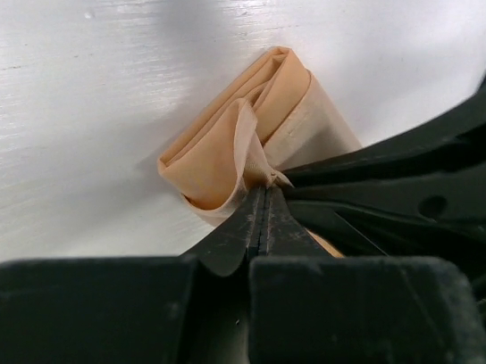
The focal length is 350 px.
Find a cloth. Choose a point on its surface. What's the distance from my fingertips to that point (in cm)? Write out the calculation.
Where the fingertips would meet: pixel (266, 193), depth ≈ 14.9 cm
Cloth: pixel (272, 122), depth ≈ 15.7 cm
Ahead = object depth - fingertip depth = 15.7 - 14.9 = 0.8 cm
Right of the fingertips ≈ 0.2 cm
Down from the fingertips ≈ -3.1 cm
Distance = √(ahead² + right² + down²) = √(0.8² + 0.2² + (-3.1)²) = 3.2 cm
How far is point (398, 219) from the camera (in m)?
0.110
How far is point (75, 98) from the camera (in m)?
0.129
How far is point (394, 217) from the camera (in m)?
0.111
